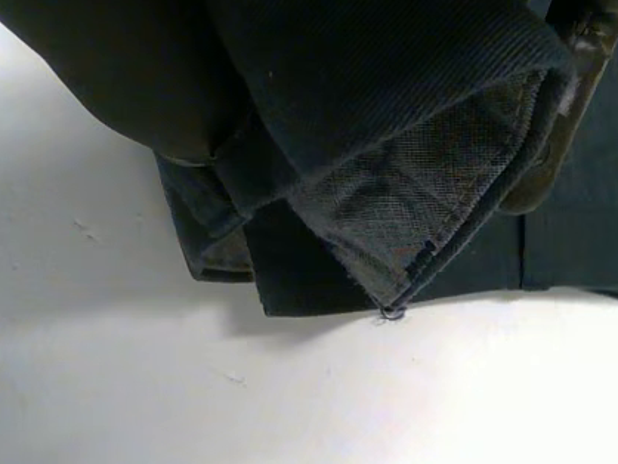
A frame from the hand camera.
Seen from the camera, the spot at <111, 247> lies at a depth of 6.7 inches.
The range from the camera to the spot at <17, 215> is 6.3 inches.
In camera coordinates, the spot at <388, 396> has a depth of 8.4 inches.
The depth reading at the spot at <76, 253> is 6.5 inches.
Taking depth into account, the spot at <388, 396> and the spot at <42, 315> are 4.7 inches apart.
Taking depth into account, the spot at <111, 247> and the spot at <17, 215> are 1.0 inches apart.
